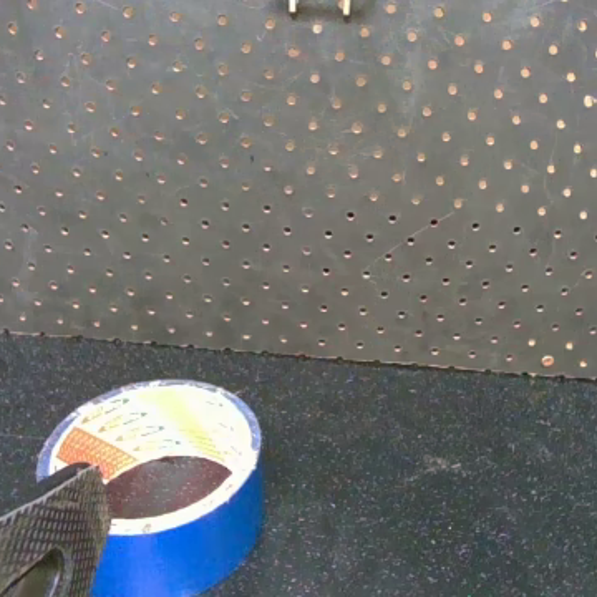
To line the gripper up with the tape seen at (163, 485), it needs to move 11.2 cm left.
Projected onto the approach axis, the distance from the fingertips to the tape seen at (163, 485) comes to 10.8 cm.
